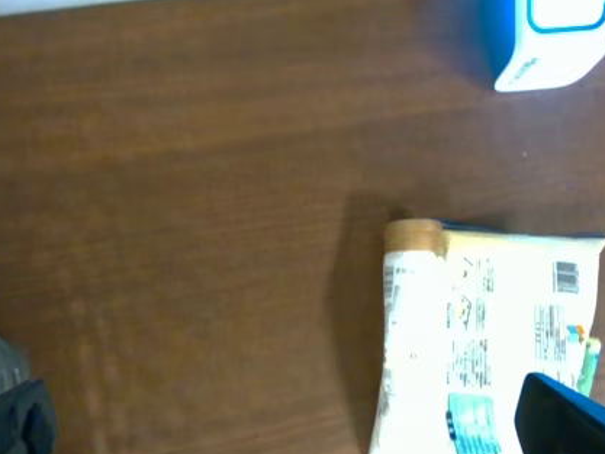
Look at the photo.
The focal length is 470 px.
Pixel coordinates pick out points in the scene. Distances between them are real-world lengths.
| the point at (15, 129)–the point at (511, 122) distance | 46.0 cm |
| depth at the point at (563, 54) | 41.1 cm |
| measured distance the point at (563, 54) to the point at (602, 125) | 10.2 cm |
